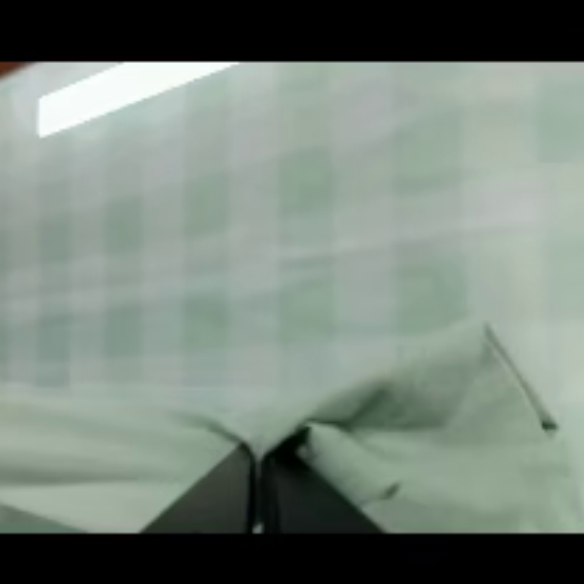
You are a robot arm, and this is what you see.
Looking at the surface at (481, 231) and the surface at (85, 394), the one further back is the surface at (85, 394).
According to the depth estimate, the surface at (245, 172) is 17 inches from the camera.
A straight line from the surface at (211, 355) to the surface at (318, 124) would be 6 inches long.
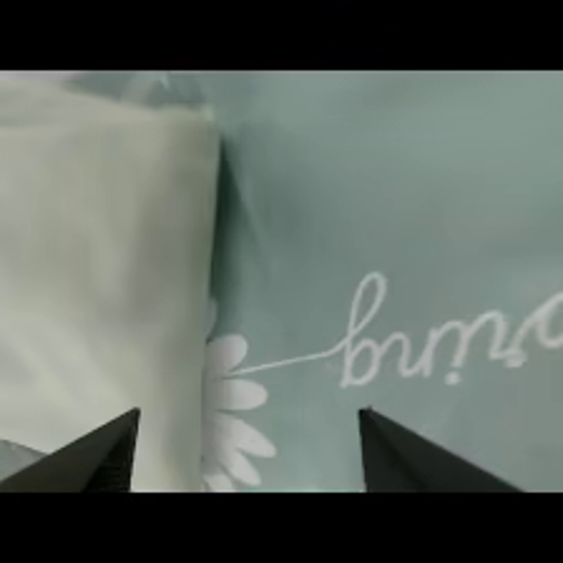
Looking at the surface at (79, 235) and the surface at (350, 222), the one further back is the surface at (79, 235).
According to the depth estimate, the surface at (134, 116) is 9 inches from the camera.
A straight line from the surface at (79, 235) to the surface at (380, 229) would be 5 inches long.
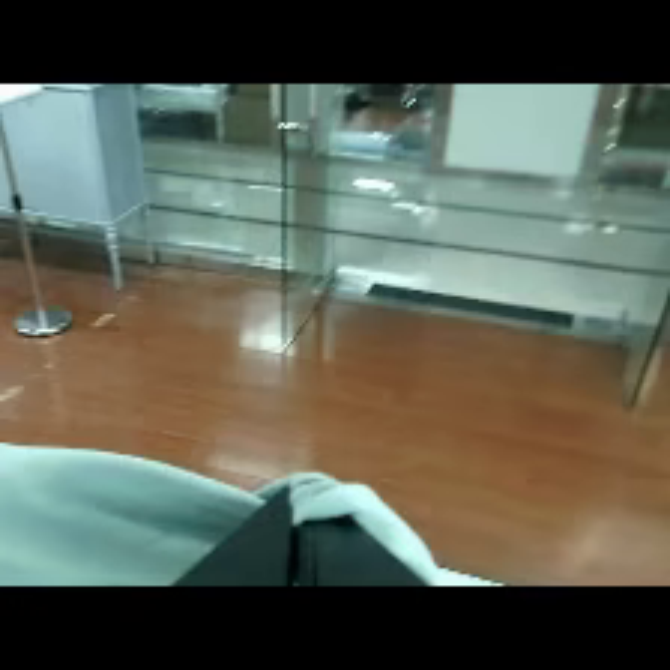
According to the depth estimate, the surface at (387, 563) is 6 inches from the camera.
